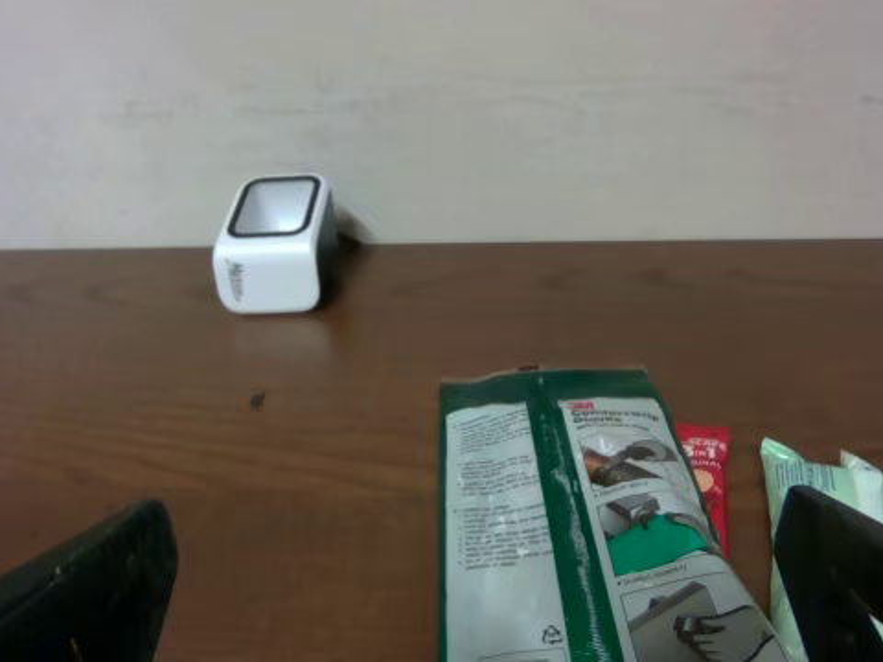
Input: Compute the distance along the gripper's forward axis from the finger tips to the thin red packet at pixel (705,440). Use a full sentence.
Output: Along the tool axis, the thin red packet at pixel (705,440) sits beyond the tool tip by 21.2 cm.
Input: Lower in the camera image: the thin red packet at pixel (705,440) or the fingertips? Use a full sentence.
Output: In the camera image, the fingertips appear lower than the thin red packet at pixel (705,440).
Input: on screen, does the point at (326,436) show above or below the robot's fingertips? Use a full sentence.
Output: In the photo, the point at (326,436) is above the robot's fingertips.
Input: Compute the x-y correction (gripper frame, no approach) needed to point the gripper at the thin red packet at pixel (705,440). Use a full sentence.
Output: The sideways and vertical offset from the gripper's axis to the thin red packet at pixel (705,440) is 13.6 cm to the right and 12.8 cm down.
